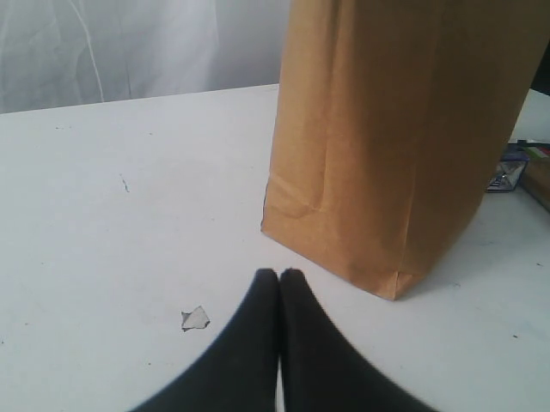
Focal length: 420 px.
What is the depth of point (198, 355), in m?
0.287
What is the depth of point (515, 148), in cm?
52.5
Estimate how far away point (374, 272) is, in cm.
33.1
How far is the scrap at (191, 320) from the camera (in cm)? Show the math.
Actual size ≈ 1.9 cm
Opposite edges: (181, 324), (207, 315)
Apparent size = √((207 − 181)² + (324 − 315)²) = 28 px
Depth = focal length × actual size / apparent size = 420 × 1.9 / 28 = 28.5 cm
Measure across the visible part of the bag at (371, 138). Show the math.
Actual size ≈ 16.1 cm
Opposite edges: (275, 126), (501, 154)
Apparent size = √((501 − 275)² + (154 − 126)²) = 228 px
